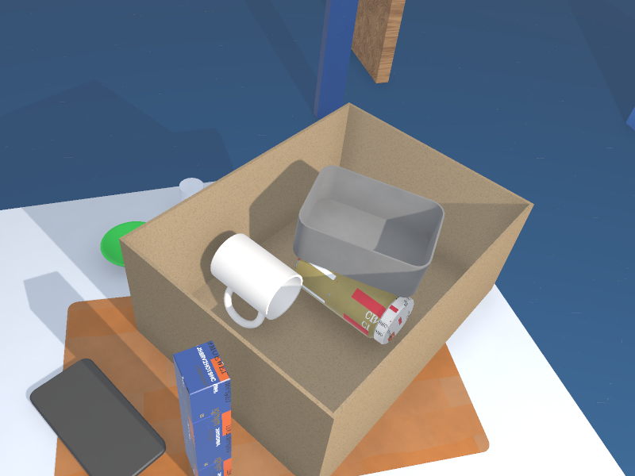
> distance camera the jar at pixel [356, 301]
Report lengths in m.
0.730
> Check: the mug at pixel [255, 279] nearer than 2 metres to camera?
Yep.
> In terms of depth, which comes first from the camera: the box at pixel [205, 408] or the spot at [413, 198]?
box at pixel [205, 408]
